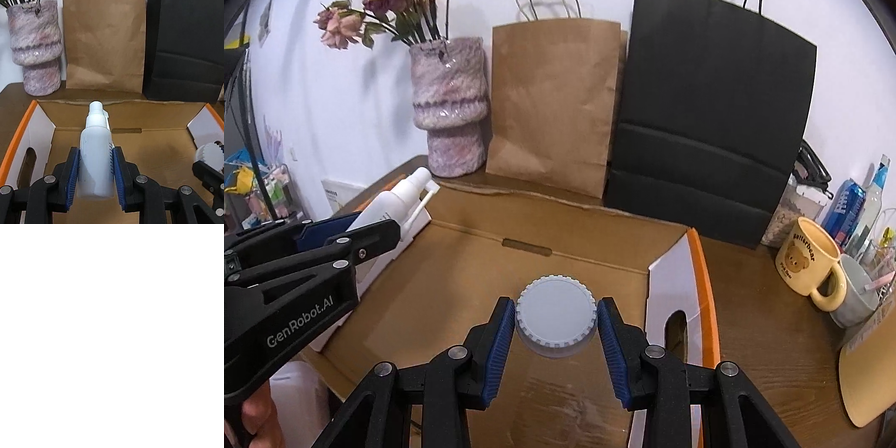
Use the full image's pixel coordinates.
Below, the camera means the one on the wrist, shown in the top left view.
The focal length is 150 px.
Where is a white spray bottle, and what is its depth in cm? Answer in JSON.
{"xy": [95, 152], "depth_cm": 10.8}
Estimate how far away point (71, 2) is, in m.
0.286
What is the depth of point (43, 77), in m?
0.346
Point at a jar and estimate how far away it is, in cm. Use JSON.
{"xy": [210, 156], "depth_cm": 11.8}
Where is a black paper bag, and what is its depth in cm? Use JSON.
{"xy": [188, 38], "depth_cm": 26.4}
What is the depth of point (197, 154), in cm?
12.9
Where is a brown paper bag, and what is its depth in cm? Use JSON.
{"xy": [105, 40], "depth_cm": 32.5}
